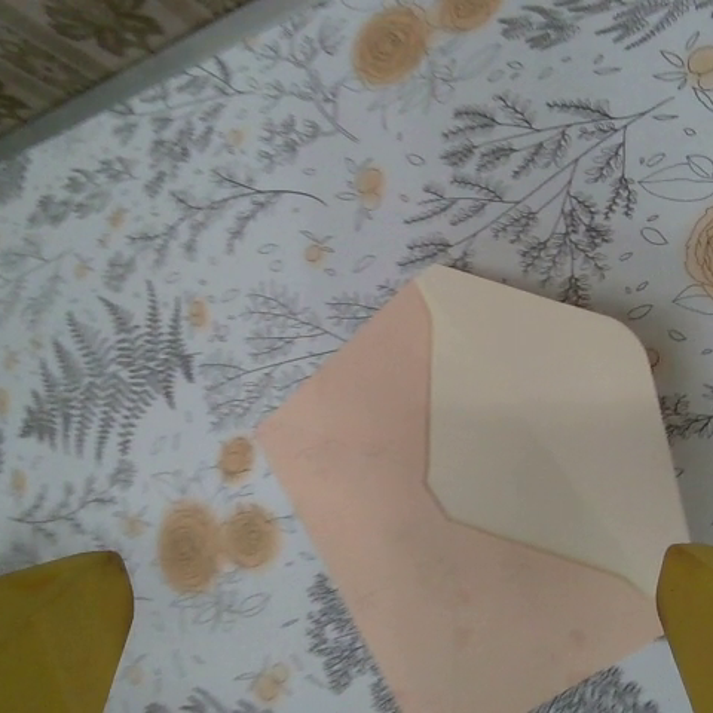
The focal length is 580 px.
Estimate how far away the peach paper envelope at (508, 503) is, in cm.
22.2
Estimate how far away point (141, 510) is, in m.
0.315
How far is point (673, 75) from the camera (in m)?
0.212
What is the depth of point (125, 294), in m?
0.340
